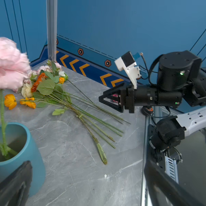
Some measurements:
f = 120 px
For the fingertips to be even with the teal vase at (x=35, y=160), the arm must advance 4 inches.
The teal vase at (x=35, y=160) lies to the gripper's left.
